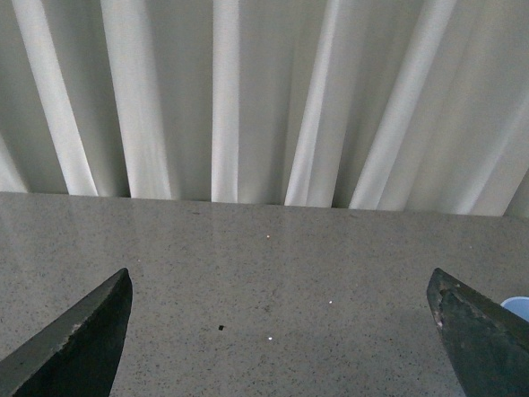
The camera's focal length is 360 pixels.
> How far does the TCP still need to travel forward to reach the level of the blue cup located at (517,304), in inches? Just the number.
6.4
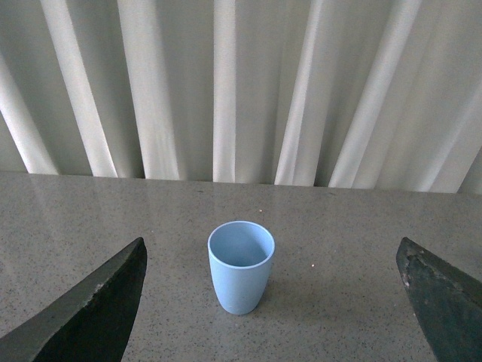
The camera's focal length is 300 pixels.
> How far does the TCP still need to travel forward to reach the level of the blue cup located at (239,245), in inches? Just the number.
8.9
